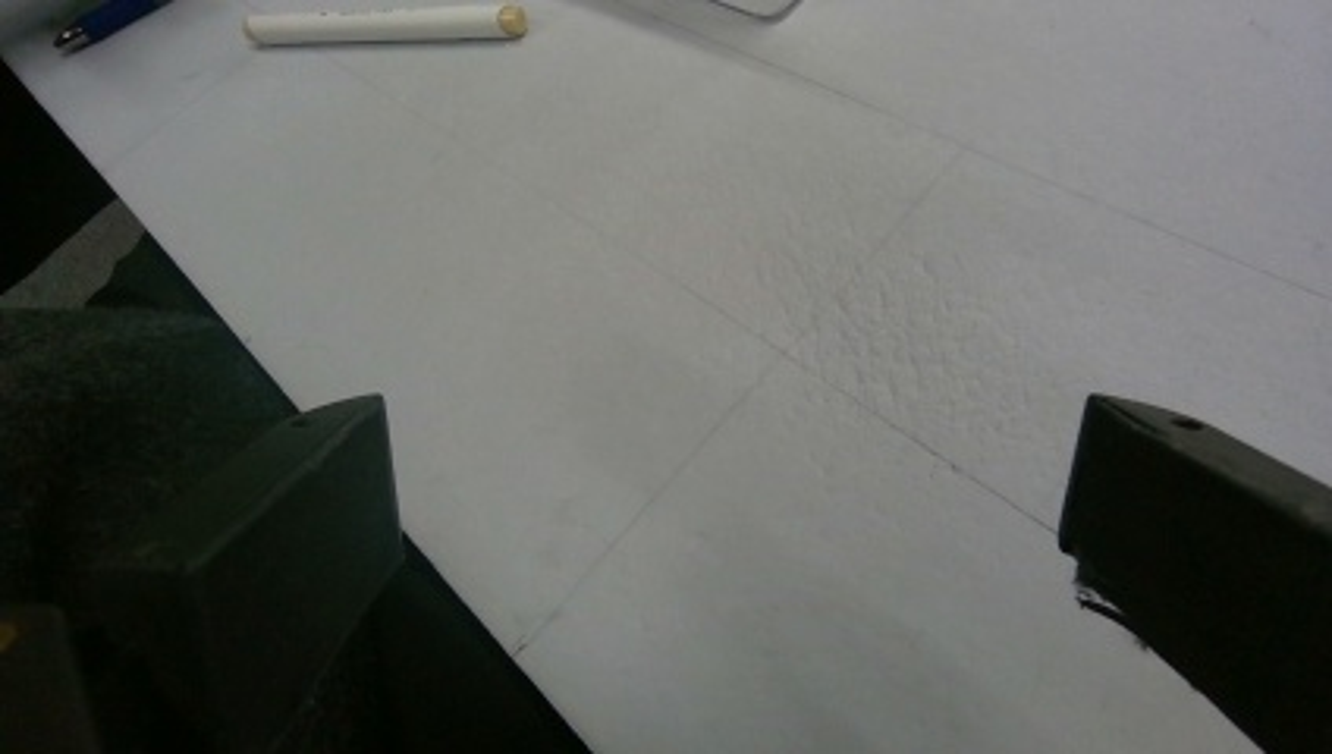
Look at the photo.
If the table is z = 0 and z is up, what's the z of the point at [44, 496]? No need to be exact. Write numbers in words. three centimetres
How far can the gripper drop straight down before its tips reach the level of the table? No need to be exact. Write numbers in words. seven centimetres
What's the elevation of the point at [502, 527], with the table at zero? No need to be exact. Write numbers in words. zero centimetres
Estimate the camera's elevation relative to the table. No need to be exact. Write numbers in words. seventeen centimetres
